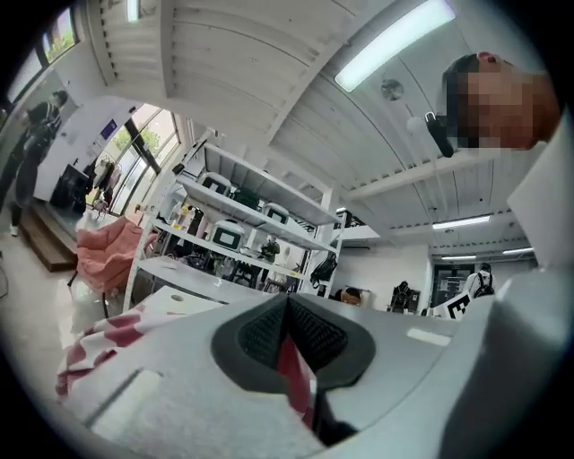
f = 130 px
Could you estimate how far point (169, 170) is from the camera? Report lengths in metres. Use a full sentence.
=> The distance between the lens and point (169, 170) is 4.911 m.
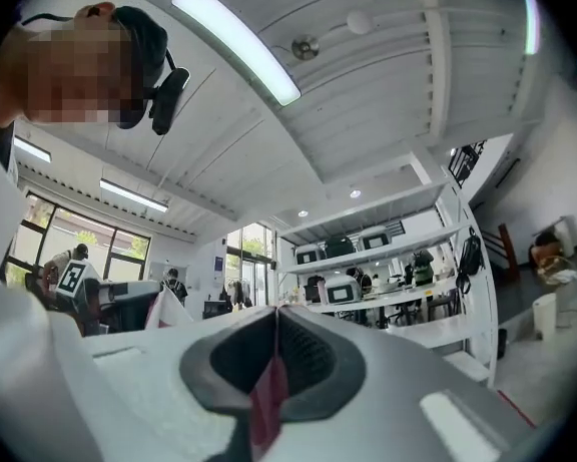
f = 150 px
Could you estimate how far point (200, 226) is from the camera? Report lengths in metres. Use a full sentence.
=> The distance between the lens and point (200, 226) is 3.743 m.
